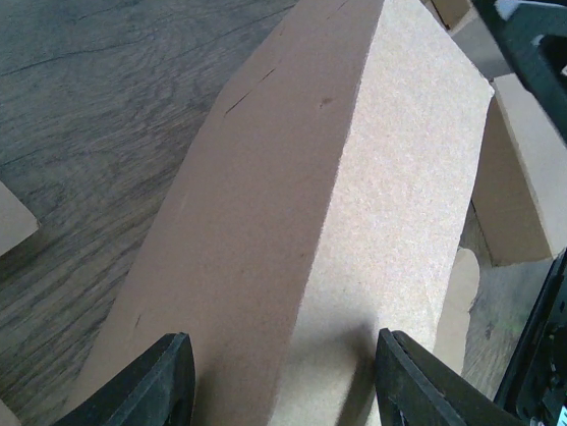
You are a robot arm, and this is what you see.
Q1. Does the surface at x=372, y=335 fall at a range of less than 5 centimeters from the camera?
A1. no

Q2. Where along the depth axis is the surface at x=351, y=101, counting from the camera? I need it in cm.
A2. 10.4 centimeters

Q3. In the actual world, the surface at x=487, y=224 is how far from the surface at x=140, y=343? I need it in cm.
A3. 38.6 centimeters

